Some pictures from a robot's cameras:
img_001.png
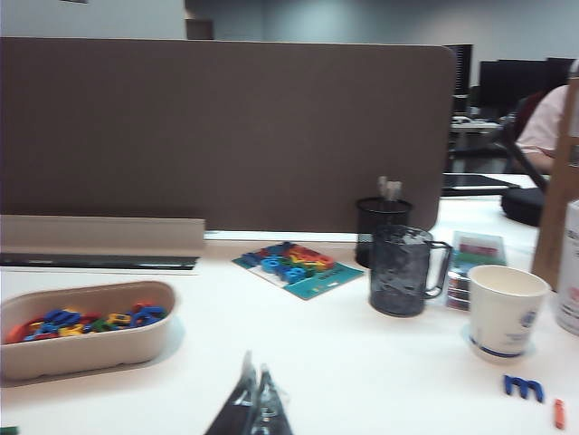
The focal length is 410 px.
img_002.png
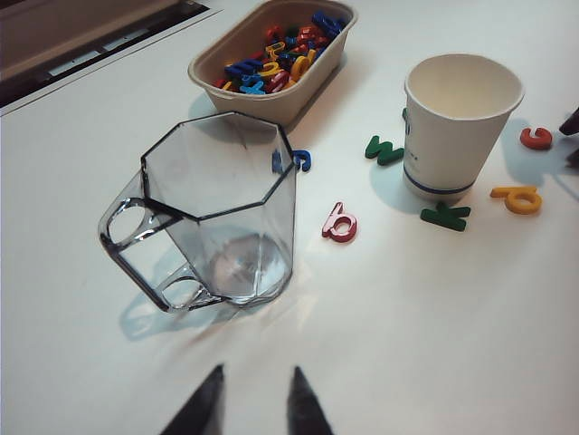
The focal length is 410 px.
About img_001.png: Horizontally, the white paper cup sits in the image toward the right.
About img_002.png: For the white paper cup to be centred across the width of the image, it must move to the left.
